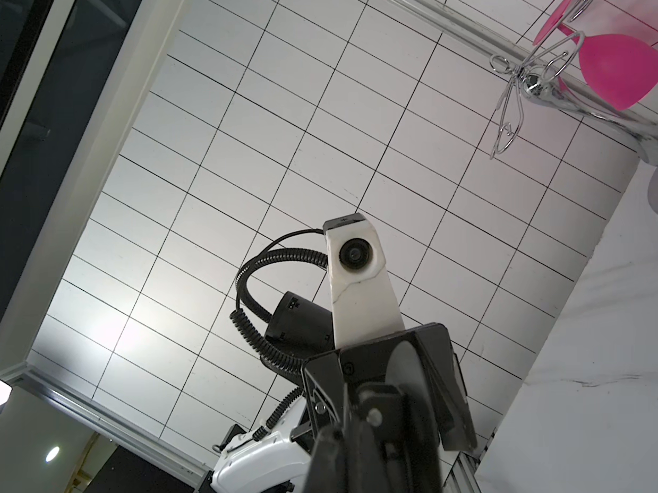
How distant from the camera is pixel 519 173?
0.72 meters

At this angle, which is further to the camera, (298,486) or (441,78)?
(441,78)

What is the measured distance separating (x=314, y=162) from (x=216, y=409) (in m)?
0.53

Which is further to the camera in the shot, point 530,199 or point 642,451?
point 530,199

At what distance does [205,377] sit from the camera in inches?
30.27

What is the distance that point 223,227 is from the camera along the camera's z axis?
0.76 meters

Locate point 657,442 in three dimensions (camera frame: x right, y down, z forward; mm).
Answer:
(379, 211, 395)

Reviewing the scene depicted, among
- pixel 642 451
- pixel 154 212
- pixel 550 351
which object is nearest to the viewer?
pixel 642 451

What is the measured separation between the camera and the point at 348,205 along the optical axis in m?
0.74

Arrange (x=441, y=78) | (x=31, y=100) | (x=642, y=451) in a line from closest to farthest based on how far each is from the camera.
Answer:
(x=642, y=451) → (x=441, y=78) → (x=31, y=100)

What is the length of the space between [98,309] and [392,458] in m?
0.85

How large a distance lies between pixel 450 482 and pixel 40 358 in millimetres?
896

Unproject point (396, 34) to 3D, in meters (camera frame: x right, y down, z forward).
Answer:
(0.141, -0.410, 0.721)

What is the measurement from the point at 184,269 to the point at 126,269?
0.12 metres

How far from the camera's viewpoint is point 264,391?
2.502 ft

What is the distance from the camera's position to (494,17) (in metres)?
0.64

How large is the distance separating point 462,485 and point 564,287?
0.43 meters

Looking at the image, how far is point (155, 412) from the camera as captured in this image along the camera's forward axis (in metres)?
0.78

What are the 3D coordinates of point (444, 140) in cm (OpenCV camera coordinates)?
(24.0, -20.5, 72.3)

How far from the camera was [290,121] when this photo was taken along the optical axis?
74.3cm

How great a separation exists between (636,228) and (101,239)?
1.01 m

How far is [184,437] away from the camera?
2.542 ft

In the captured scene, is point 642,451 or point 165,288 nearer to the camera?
point 642,451
